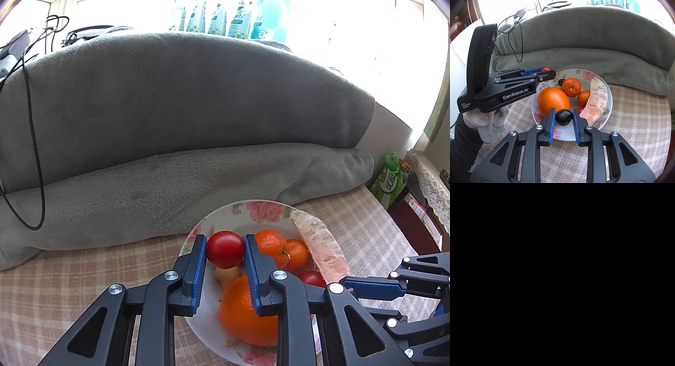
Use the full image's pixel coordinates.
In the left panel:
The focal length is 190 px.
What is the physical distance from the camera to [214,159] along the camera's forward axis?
0.200 metres

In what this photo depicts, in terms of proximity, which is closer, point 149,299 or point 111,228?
point 149,299

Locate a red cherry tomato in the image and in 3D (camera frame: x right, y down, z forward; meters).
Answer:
(225,249), at (0.000, 0.039, 0.107)

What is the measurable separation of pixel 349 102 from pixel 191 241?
316 mm

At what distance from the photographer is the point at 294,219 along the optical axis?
18.0 cm

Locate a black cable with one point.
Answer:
(34, 141)

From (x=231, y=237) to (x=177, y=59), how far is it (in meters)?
0.151

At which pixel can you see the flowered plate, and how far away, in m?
(259, 209), 0.212 m

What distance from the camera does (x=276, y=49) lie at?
0.164 m

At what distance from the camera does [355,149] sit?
0.328m

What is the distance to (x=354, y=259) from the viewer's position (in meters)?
0.204

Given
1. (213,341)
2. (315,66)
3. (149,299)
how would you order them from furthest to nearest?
1. (315,66)
2. (213,341)
3. (149,299)

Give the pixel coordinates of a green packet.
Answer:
(390,178)

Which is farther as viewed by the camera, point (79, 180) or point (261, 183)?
point (261, 183)

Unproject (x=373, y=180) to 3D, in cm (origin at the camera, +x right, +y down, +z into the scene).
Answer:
(58.6, -1.7, 56.4)

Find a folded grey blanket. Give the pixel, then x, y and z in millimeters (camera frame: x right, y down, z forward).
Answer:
(168, 111), at (-53, -68, 164)

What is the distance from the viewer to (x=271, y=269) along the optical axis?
0.274 feet

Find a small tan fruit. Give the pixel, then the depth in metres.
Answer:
(227, 274), 0.152 metres

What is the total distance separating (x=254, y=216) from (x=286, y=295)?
5.74 inches

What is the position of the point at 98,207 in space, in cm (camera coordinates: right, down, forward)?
(-11.8, 2.2, 14.5)

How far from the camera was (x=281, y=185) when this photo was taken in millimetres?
238

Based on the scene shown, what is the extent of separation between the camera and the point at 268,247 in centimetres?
14.3

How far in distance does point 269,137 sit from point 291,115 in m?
0.044
